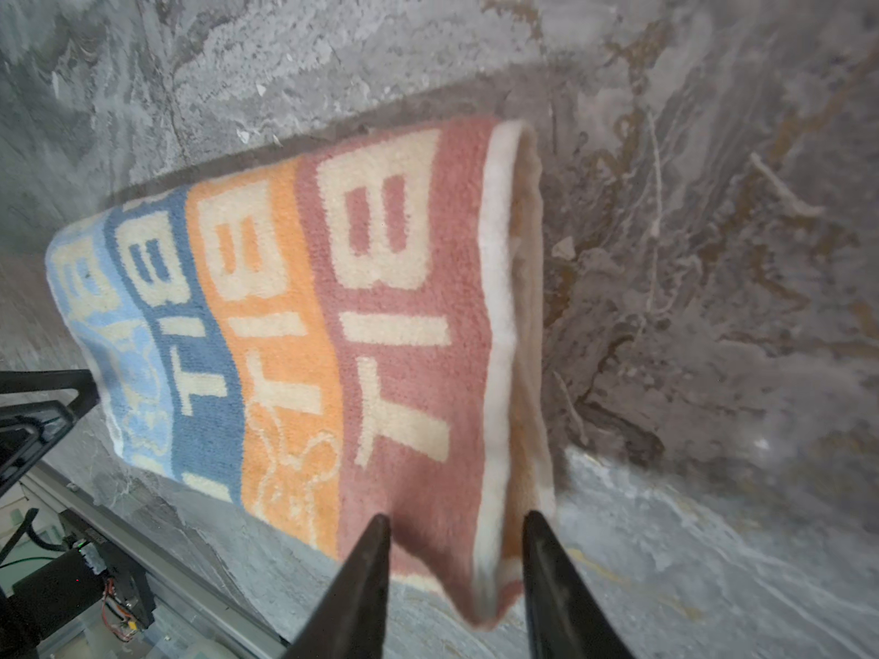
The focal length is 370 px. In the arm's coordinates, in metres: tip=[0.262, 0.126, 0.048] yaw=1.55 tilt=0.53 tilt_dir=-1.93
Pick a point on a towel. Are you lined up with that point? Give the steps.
Towel: at (302, 310)
Spot straight below the gripper: (452, 533)
Gap right in the image: about -0.061 m
Gap up in the image: about 0.045 m
Image right, in the arm's axes = (cos(yaw), sin(yaw)) = (cos(1.55), sin(1.55)) = (0.021, 1.000)
Image up, in the arm's axes = (-sin(yaw), cos(yaw)) = (-1.000, 0.021)
Move = gap right * image right + gap up * image up = -0.061 * (0.021, 1.000) + 0.045 * (-1.000, 0.021) = (-0.046, -0.060) m
Target = tip + move = (0.262, 0.126) + (-0.046, -0.060) = (0.216, 0.066) m
Length of the move = sqrt((-0.046)^2 + (-0.060)^2) = 0.076 m
Lined up (within 0.02 m)? 0.076 >= 0.02, so no
